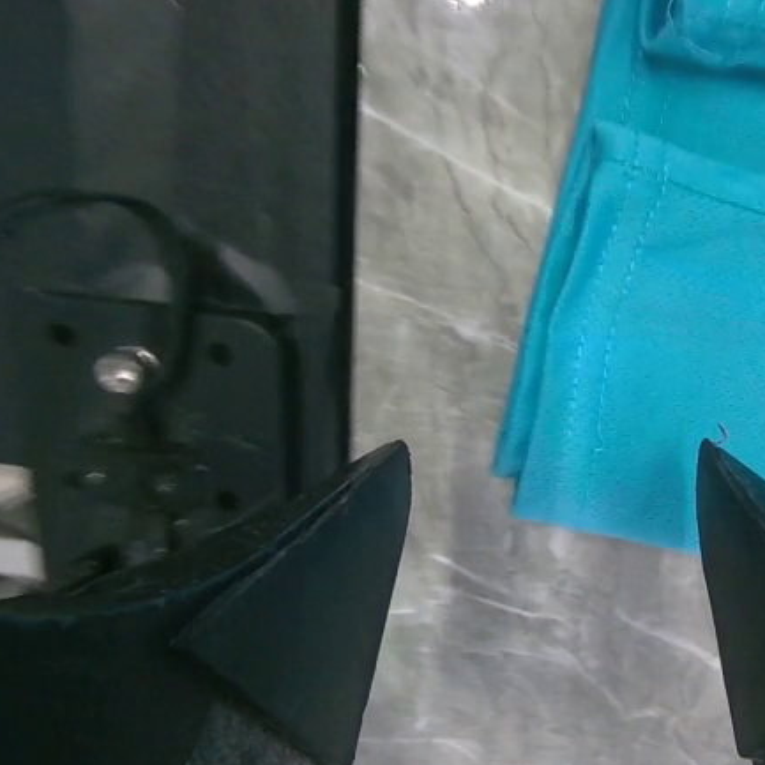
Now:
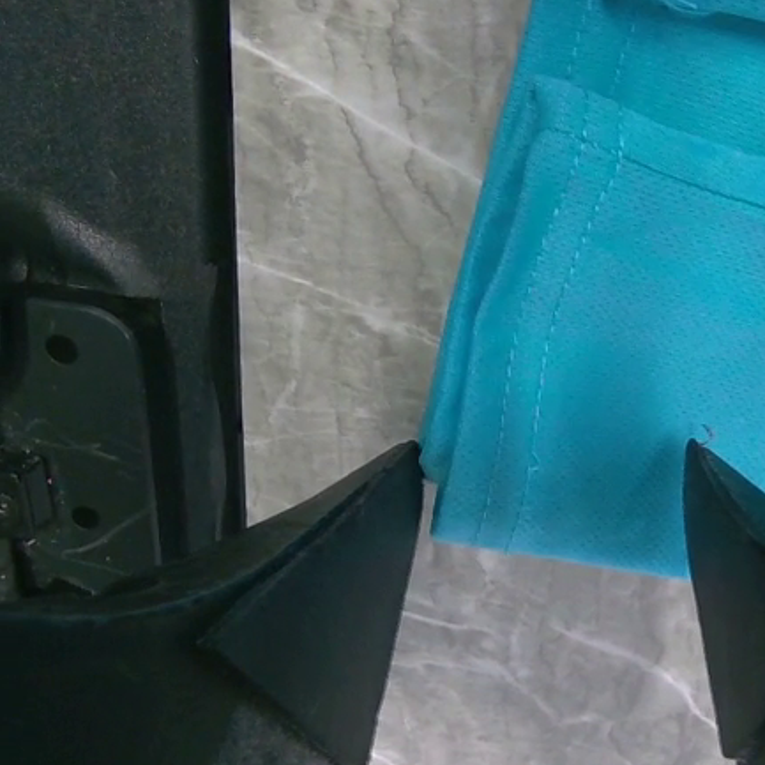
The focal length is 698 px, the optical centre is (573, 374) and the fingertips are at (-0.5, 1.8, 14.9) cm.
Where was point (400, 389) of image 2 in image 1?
[484, 390]
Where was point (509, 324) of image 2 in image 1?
[577, 325]
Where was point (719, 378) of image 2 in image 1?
[760, 374]
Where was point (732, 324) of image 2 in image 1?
out of view
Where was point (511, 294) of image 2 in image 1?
[578, 299]
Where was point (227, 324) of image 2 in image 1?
[346, 336]
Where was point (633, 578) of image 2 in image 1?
[691, 567]
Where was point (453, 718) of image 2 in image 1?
[528, 708]
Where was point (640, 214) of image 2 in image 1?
[684, 228]
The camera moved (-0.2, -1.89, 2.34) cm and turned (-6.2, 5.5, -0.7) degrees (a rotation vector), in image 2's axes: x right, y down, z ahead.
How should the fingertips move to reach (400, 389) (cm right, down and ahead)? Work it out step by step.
In image 1: (484, 390)
Lens distortion: small
Corrected for the turn = (484, 390) rotated by (6.2, -5.5, 0.7) degrees = (415, 312)
Disparity in y = 312 − 389 = -77 px
Pixels from centre = 312 − 374 = -62 px
Depth = (focal length × move down − pixels from centre × move ahead) / disparity = (698 × (-1.89) − (-62) × 2.34) / (-77) = (-1319.22 − (-145.08)) / (-77) = -1174.14 / (-77) = 15.2 cm
Right of the camera = (x − centre x) × depth / focal length = (400 − 573) × 15.2 / 698 = -3.8 cm
Down from the camera = (y − centre y) × depth / focal length = (389 − 374) × 15.2 / 698 = 0.3 cm
From the fingertips = (right, down, depth) − fingertips = (-3.8, 0.3, 15.2) − (-0.5, 1.8, 14.9) = (-3.3, -1.5, 0.3) cm
Is that point where the fingertips would close? maybe
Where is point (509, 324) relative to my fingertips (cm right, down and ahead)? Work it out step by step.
In image 1: (577, 325)
Lens distortion: small
Corrected for the turn = (577, 325) rotated by (6.2, -5.5, 0.7) degrees = (510, 247)
Disparity in y = 247 − 324 = -77 px
Pixels from centre = 247 − 374 = -127 px
Depth = (focal length × move down − pixels from centre × move ahead) / disparity = (698 × (-1.89) − (-127) × 2.34) / (-77) = (-1319.22 − (-297.18)) / (-77) = -1022.04 / (-77) = 13.3 cm
Right of the camera = (x − centre x) × depth / focal length = (509 − 573) × 13.3 / 698 = -1.2 cm
Down from the camera = (y − centre y) × depth / focal length = (324 − 374) × 13.3 / 698 = -1.0 cm
From the fingertips = (right, down, depth) − fingertips = (-1.2, -1.0, 13.3) − (-0.5, 1.8, 14.9) = (-0.7, -2.8, -1.6) cm
Is that point where the fingertips would close? no
